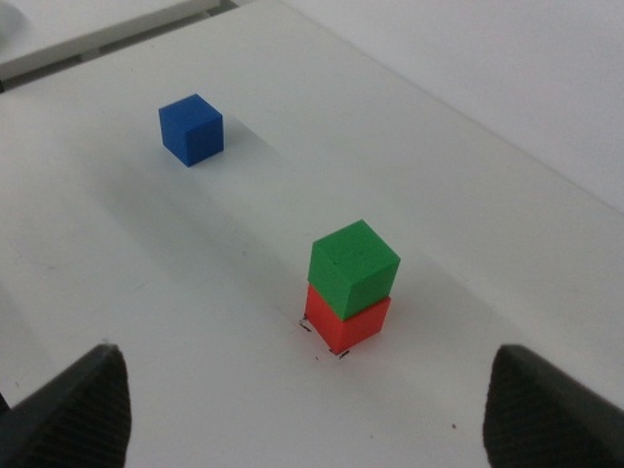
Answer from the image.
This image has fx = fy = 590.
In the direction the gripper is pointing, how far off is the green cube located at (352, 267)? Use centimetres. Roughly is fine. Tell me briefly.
31 cm ahead.
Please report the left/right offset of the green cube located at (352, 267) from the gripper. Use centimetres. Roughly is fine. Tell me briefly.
Estimate: 5 cm to the right.
